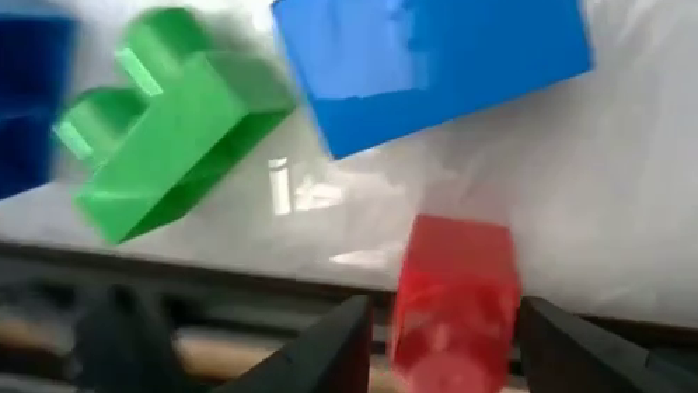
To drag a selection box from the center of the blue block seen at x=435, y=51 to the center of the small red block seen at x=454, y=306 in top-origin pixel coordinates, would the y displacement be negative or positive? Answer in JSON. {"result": "positive"}
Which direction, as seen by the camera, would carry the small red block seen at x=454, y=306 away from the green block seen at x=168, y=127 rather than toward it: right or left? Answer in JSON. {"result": "right"}
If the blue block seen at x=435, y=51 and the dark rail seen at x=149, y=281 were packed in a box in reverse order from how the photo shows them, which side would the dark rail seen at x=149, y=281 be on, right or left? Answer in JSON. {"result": "right"}
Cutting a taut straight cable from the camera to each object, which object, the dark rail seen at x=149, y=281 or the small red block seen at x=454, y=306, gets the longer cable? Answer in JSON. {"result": "the dark rail"}
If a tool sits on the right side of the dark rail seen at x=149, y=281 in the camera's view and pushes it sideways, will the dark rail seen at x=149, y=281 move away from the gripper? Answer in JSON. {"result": "yes"}
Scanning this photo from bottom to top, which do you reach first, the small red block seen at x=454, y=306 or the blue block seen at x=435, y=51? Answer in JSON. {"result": "the small red block"}
